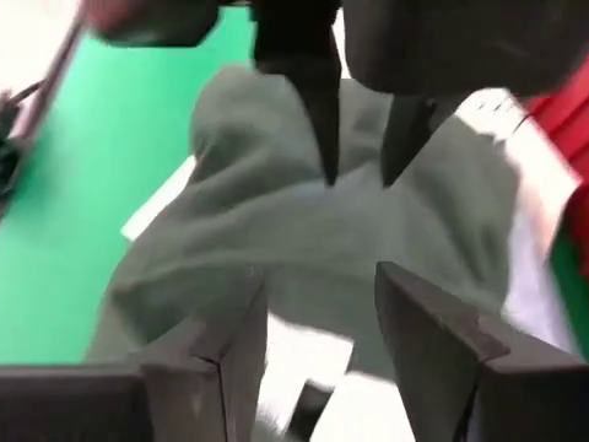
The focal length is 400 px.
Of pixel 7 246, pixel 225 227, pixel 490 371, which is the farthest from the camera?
pixel 7 246

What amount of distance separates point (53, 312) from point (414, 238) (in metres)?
0.27

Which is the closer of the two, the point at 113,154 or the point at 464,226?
the point at 464,226

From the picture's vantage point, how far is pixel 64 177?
1.116 feet

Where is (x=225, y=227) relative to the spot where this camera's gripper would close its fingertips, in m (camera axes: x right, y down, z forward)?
(-0.043, -0.016, 0.096)

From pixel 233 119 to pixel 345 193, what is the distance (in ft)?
0.27

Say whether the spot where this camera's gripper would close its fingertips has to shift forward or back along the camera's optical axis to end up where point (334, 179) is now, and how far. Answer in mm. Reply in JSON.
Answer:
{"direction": "forward", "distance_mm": 77}

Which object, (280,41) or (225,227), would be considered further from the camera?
(225,227)

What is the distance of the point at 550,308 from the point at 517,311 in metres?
0.04

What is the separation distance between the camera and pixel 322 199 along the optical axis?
0.23m

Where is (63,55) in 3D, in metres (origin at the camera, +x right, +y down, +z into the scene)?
(-0.233, -0.166, 0.393)

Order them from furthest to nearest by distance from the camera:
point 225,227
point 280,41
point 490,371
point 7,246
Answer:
1. point 7,246
2. point 225,227
3. point 280,41
4. point 490,371

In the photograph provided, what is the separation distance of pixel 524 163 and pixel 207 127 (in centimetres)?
26.7

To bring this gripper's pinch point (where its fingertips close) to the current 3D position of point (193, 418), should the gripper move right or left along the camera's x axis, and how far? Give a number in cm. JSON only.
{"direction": "left", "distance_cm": 2.0}

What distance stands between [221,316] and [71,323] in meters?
0.28

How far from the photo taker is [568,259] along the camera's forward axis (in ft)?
1.14

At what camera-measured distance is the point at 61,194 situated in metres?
0.33

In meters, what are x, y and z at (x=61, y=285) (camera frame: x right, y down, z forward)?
(-0.181, 0.050, 0.303)

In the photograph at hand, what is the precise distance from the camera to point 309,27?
0.12 metres

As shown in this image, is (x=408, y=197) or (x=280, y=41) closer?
(x=280, y=41)

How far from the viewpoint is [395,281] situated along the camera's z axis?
0.305 ft

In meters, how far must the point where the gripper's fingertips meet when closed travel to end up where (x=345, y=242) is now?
0.11

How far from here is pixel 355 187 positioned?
241 millimetres

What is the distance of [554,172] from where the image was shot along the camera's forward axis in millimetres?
332

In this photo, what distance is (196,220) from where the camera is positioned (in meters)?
0.21

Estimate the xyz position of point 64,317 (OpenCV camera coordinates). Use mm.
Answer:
(-174, 73, 294)
